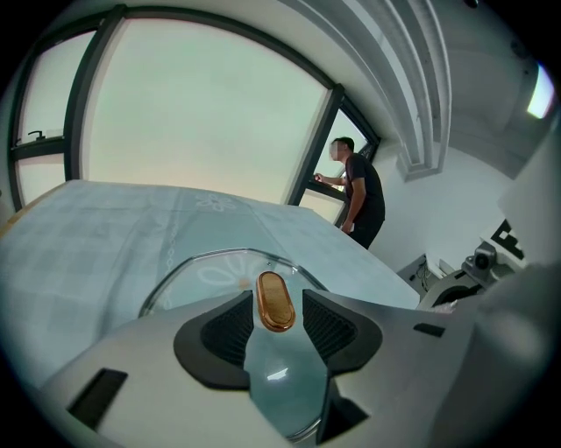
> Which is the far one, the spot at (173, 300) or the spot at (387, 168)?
the spot at (387, 168)
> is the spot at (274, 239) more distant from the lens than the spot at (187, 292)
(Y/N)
Y
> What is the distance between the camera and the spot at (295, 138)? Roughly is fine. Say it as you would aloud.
nine hundred forty-two millimetres
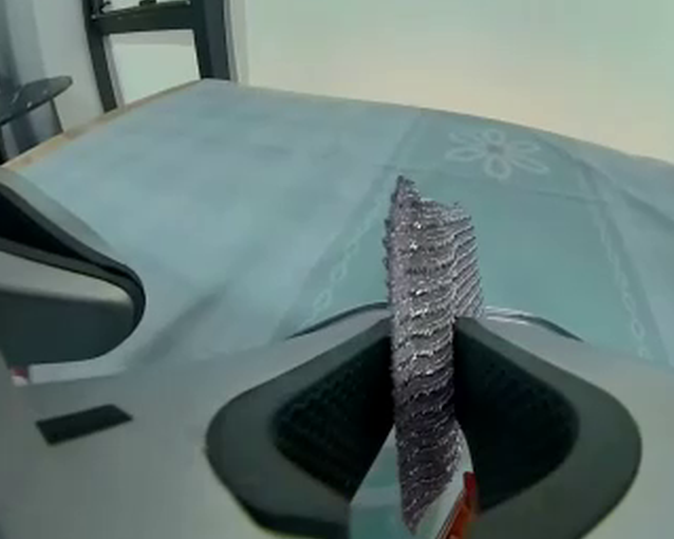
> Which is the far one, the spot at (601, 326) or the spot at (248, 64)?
the spot at (248, 64)
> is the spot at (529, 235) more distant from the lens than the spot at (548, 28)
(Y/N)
N
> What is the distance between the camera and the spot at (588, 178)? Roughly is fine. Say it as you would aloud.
three hundred twenty-nine millimetres
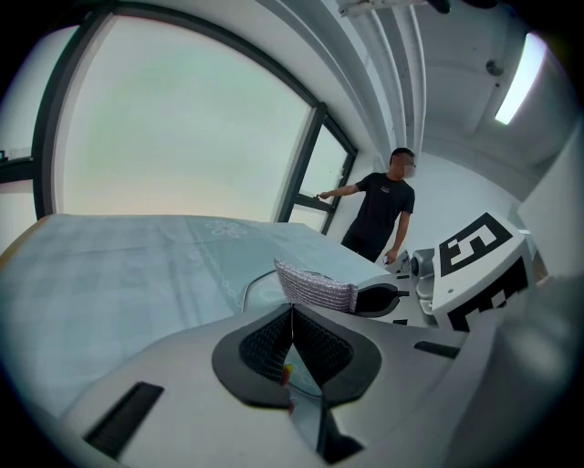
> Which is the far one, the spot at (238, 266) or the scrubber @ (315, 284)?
the spot at (238, 266)
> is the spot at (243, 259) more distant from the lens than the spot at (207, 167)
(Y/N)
N
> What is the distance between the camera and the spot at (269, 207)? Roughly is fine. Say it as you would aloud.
one thousand two hundred five millimetres
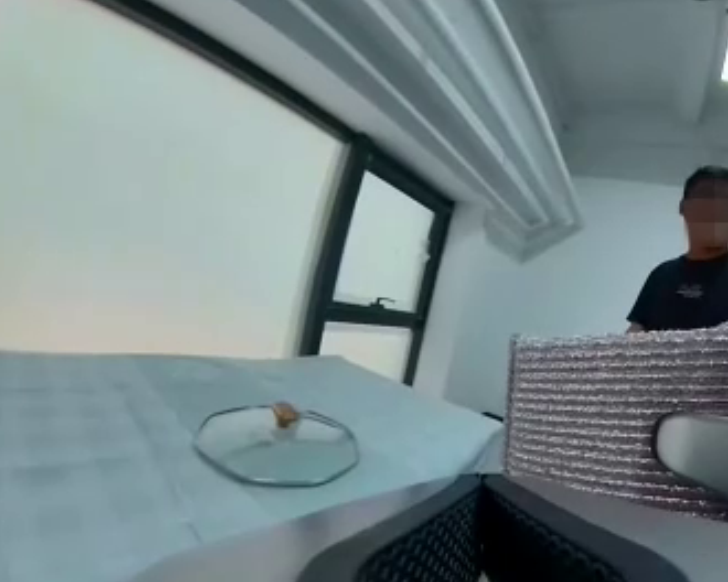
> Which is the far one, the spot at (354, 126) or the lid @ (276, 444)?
the spot at (354, 126)
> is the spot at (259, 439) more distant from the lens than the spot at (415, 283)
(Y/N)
N
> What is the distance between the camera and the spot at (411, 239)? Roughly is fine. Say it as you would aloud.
two thousand one hundred eighty-four millimetres
